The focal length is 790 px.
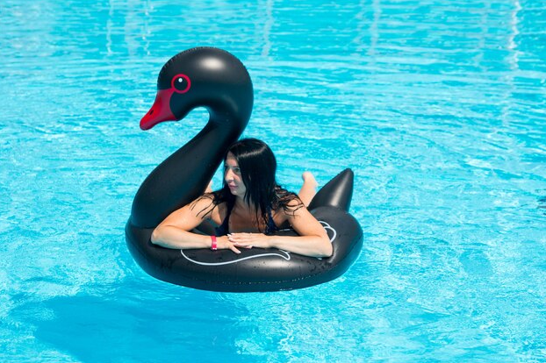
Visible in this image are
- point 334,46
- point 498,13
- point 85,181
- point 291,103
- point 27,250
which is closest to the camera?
point 27,250

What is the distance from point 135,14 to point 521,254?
10.6 meters

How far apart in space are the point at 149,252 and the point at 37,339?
2.51ft

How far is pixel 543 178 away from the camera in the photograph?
6.53m

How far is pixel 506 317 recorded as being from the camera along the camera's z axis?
14.8 ft

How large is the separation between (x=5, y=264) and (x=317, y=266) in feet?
6.94

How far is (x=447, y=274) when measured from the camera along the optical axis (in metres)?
4.98

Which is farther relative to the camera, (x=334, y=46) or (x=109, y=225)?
(x=334, y=46)

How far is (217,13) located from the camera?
14292 mm

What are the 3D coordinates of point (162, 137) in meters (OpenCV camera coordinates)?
(-1.07, -0.43, 7.65)

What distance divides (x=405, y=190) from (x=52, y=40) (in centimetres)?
759

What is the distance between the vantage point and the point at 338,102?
8797 mm

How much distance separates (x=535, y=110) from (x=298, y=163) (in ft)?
9.91

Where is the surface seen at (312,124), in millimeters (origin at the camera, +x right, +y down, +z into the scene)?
(397, -584, 7992)

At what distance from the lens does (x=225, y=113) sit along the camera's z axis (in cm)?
440

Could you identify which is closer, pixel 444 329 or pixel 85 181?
pixel 444 329

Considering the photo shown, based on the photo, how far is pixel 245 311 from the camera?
4590 millimetres

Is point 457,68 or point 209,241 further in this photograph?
point 457,68

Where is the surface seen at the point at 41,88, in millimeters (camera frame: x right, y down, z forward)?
(-2743, -1098, 9332)

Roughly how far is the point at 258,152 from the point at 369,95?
5002mm

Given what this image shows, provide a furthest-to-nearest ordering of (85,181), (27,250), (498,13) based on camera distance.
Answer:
(498,13)
(85,181)
(27,250)

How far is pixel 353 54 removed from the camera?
11.0 m

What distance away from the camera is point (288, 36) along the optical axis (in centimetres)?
1221
